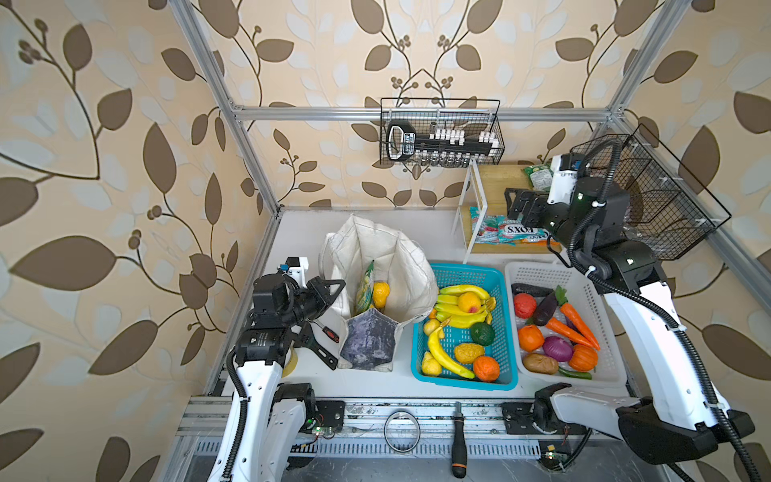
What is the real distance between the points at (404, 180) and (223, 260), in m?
0.685
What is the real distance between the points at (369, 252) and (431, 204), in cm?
45.3
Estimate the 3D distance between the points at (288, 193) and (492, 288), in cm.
87.1
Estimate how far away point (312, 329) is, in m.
0.906
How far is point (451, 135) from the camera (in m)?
0.833
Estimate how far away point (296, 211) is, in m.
1.233
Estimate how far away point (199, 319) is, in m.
0.817
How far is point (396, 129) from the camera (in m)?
0.824
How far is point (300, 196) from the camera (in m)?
1.214
